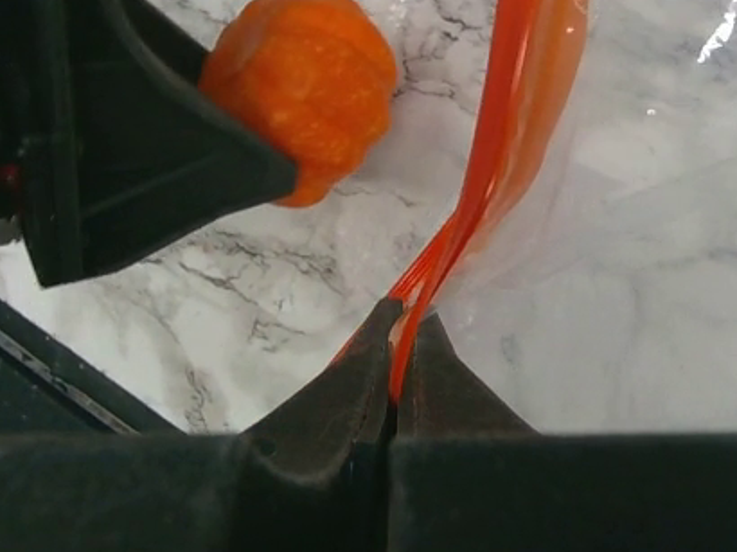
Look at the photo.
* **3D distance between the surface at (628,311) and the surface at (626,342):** 1.2 cm
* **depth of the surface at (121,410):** 38.5 cm
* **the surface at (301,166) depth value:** 24.2 cm
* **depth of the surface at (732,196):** 24.9 cm
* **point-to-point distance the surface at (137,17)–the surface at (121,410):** 22.5 cm
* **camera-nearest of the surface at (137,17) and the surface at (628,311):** the surface at (137,17)
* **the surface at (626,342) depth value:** 27.2 cm
